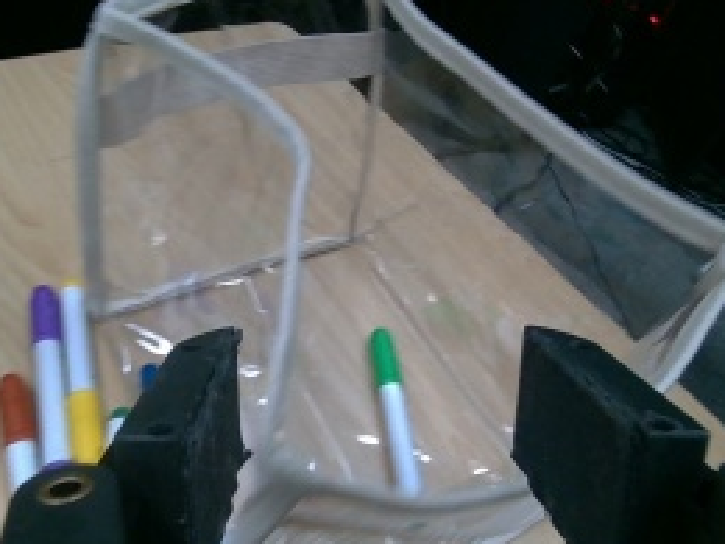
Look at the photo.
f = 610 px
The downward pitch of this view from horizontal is 45 degrees.
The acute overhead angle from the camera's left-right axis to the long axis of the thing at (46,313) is 70 degrees.
